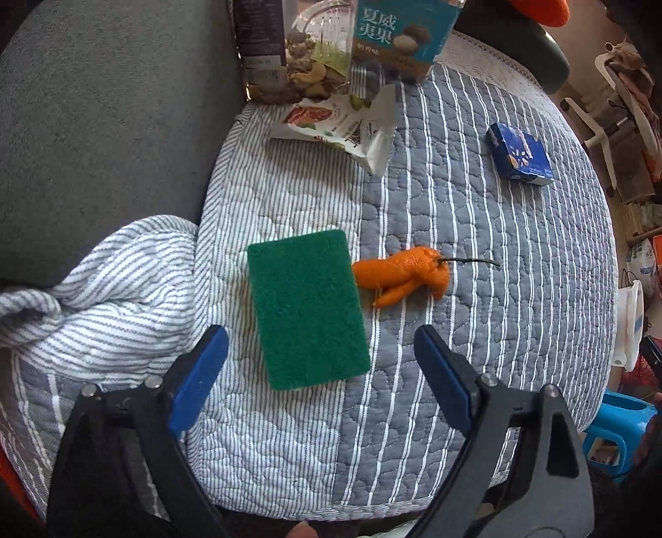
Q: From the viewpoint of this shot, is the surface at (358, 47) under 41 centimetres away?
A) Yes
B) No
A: A
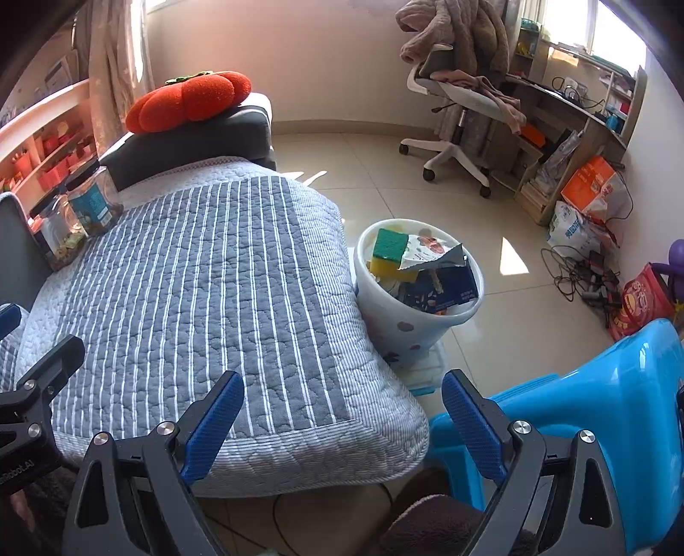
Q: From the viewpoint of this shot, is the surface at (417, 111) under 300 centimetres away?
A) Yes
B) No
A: A
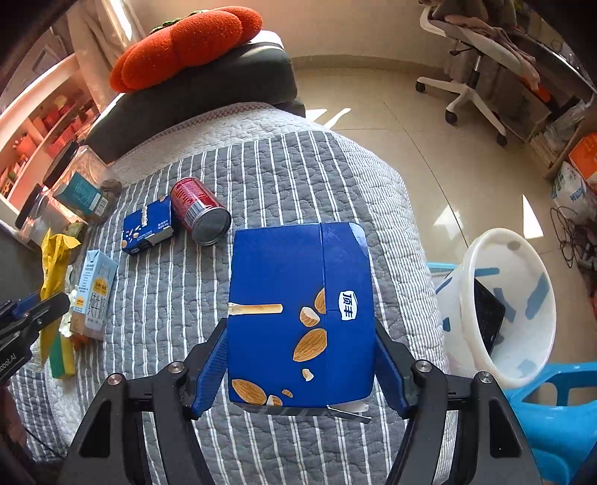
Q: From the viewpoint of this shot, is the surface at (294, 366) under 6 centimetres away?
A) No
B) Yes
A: A
